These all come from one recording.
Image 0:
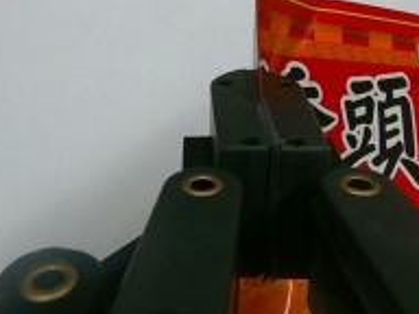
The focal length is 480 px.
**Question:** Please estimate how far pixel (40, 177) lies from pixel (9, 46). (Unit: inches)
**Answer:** The distance of pixel (40, 177) from pixel (9, 46) is about 3.7 inches.

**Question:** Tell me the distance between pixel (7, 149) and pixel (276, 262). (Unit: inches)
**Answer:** The distance from pixel (7, 149) to pixel (276, 262) is 7.6 inches.

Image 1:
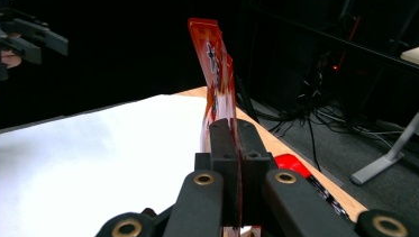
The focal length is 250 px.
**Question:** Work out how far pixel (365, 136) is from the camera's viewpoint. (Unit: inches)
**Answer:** Along the camera's viewing axis, pixel (365, 136) is 70.0 inches out.

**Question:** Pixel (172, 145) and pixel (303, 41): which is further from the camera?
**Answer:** Of pixel (172, 145) and pixel (303, 41), the more remote from the camera is pixel (303, 41).

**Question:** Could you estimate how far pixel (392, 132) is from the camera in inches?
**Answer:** The distance from the camera to pixel (392, 132) is 67.4 inches.

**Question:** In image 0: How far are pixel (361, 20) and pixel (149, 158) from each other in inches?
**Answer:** The direct distance between pixel (361, 20) and pixel (149, 158) works out to 5.8 inches.

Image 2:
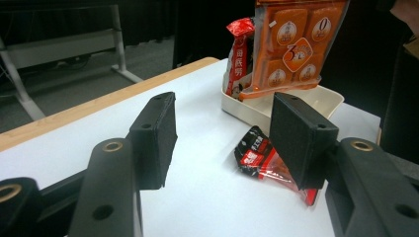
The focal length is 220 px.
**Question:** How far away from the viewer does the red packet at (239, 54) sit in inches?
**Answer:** The red packet at (239, 54) lies at roughly 17.4 inches from the camera.

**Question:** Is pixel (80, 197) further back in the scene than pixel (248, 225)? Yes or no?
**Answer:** No.

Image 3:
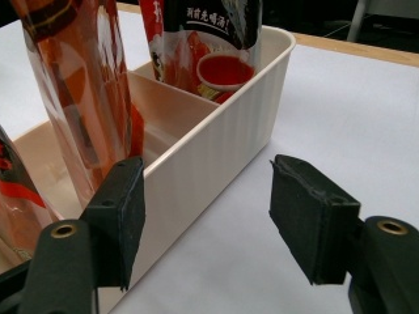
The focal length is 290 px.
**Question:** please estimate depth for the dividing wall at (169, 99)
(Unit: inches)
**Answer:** The z-distance from the camera to the dividing wall at (169, 99) is 9.3 inches.

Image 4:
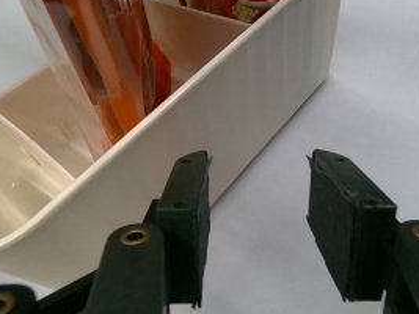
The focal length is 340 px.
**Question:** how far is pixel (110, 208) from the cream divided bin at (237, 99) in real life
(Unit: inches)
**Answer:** The distance of the cream divided bin at (237, 99) from pixel (110, 208) is about 2.8 inches.

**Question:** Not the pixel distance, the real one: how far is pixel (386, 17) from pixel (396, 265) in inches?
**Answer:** Pixel (386, 17) and pixel (396, 265) sit about 10.8 inches from each other.

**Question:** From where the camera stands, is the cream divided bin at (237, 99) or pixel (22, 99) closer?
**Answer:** Looking at the cream divided bin at (237, 99) and pixel (22, 99), what sits nearer the lens is the cream divided bin at (237, 99).

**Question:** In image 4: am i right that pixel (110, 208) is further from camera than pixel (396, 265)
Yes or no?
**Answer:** Yes.

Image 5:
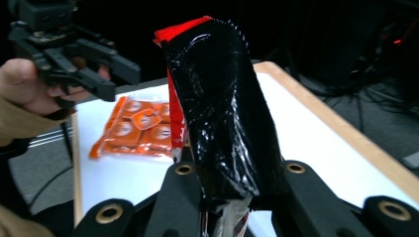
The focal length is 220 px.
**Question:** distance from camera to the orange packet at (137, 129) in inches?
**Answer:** Seen from the camera, the orange packet at (137, 129) lies at a depth of 17.0 inches.

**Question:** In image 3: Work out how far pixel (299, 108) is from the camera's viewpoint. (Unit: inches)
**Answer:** The z-distance from the camera to pixel (299, 108) is 11.8 inches.

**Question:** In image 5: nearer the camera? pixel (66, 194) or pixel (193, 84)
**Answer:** Checking pixel (66, 194) against pixel (193, 84), the one with less depth is pixel (193, 84).

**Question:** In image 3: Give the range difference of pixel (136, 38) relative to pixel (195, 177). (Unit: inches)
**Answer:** The offset in depth of pixel (136, 38) relative to pixel (195, 177) is 11.1 inches.

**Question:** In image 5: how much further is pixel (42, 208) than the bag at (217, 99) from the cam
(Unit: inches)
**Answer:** Behind the bag at (217, 99), at a greater camera distance, sits pixel (42, 208), by 35.9 inches.

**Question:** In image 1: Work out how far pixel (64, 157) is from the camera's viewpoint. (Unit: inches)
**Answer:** Pixel (64, 157) sits 19.3 inches from the camera.

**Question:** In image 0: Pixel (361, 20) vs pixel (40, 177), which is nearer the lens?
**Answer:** The nearer to the camera, of pixel (361, 20) and pixel (40, 177), is pixel (361, 20).

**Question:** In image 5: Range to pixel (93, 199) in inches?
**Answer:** The z-distance from the camera to pixel (93, 199) is 13.8 inches.

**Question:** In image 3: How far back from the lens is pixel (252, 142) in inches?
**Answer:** The estimated depth of pixel (252, 142) from the camera is 8.7 inches.

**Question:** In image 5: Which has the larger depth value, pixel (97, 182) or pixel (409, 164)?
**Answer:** Between pixel (97, 182) and pixel (409, 164), the object deeper in the scene is pixel (409, 164).

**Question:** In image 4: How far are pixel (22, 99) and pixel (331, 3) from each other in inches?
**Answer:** A string stretched from pixel (22, 99) to pixel (331, 3) would measure 7.7 inches.

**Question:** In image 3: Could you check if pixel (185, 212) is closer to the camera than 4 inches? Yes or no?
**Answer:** No.

